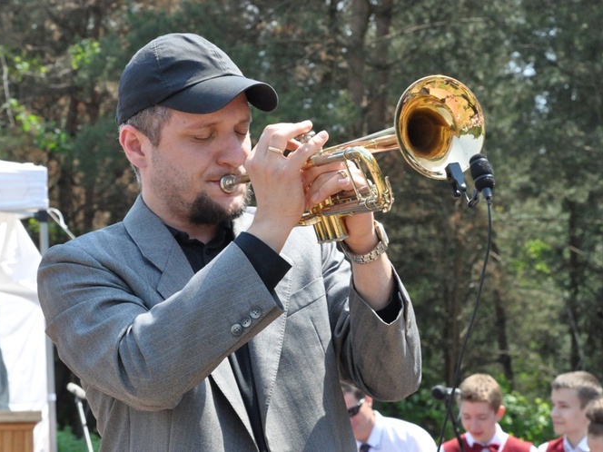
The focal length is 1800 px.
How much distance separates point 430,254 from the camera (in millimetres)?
34390

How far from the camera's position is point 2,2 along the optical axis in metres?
35.6

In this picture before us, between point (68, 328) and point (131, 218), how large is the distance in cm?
55

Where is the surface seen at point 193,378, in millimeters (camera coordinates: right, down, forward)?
(-250, 356, 4194)

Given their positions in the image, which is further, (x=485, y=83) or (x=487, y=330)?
(x=487, y=330)

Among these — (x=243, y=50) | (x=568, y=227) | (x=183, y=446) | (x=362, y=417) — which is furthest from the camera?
(x=568, y=227)

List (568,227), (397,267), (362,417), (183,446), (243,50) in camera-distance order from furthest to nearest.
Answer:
(568,227) > (397,267) > (243,50) > (362,417) > (183,446)

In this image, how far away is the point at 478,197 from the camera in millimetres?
4632

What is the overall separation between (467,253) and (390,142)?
30.3 meters

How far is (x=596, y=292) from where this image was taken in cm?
4063

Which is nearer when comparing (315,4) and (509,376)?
(315,4)

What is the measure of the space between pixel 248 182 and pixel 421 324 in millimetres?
32456

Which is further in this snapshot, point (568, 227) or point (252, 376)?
point (568, 227)

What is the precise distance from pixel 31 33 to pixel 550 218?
11293mm

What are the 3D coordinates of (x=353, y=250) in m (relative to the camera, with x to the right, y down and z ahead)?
(0.14, 0.06, 4.87)

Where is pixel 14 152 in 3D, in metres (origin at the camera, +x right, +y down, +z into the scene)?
(-5.10, -1.31, 32.00)

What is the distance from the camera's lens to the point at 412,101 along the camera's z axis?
5.05m

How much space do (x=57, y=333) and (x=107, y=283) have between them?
20 cm

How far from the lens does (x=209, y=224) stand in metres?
5.07

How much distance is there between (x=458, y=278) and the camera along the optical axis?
114 ft

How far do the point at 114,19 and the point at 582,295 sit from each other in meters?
12.7

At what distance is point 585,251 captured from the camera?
41415 millimetres

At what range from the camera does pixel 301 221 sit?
199 inches
